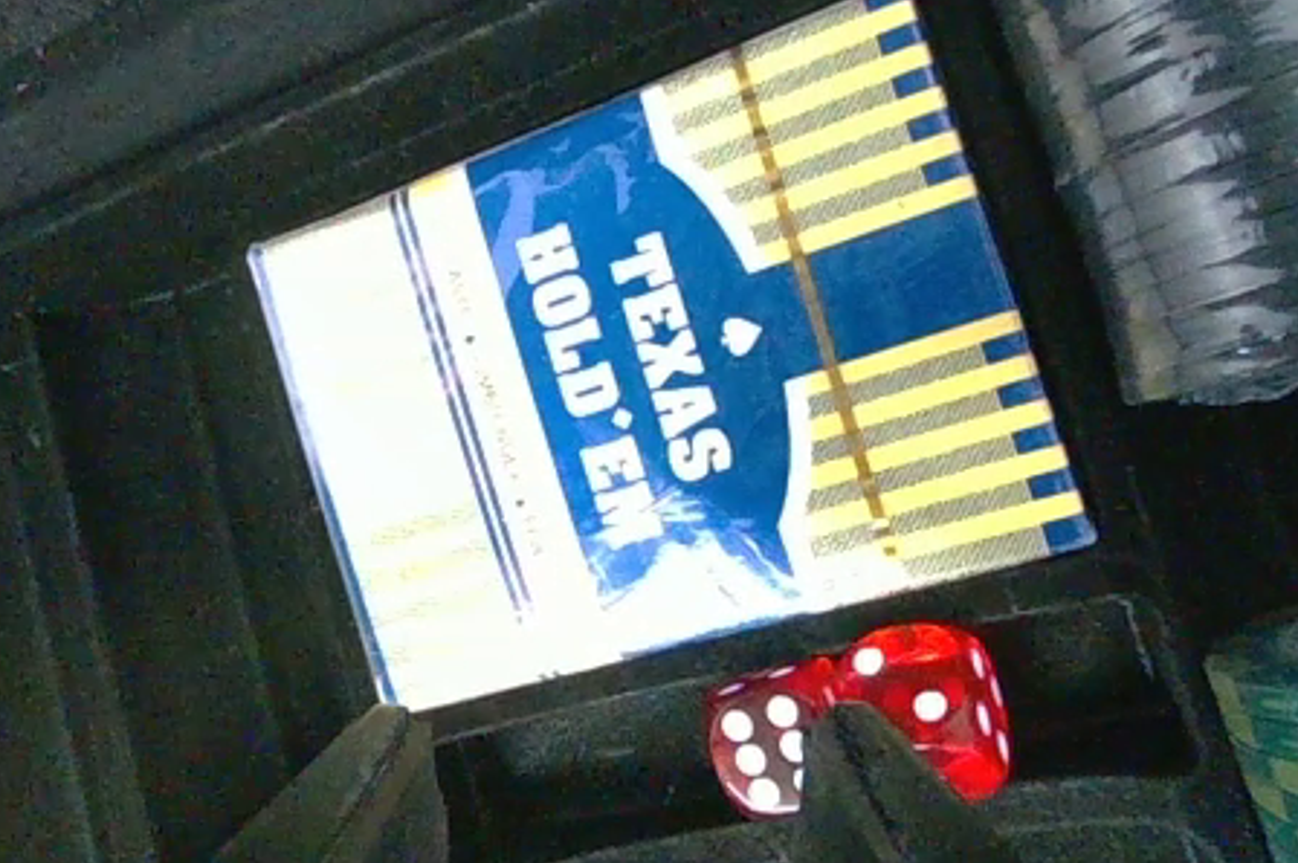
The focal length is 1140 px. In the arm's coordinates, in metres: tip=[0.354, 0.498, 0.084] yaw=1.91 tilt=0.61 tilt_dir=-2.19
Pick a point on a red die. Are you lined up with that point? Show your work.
Red die: at (760, 713)
Going straight down, the gripper lands at: (760, 650)
Offset right in the picture ≈ 0.000 m
Offset up in the picture ≈ -0.008 m
Picture right, in the arm's axes = (cos(yaw), sin(yaw)) = (cos(1.91), sin(1.91)) = (-0.333, 0.943)
Picture up, in the arm's axes = (-sin(yaw), cos(yaw)) = (-0.943, -0.333)
Move = offset right × picture right + offset up × picture up = 0.000 × (-0.333, 0.943) + (-0.008) × (-0.943, -0.333) = (0.008, 0.003) m
Goal = tip + move = (0.354, 0.498) + (0.008, 0.003) = (0.362, 0.501) m
Length of the move = √(0.008² + 0.003²) = 0.009 m
Lined up (within 0.02 m)? 0.009 < 0.02, so yes
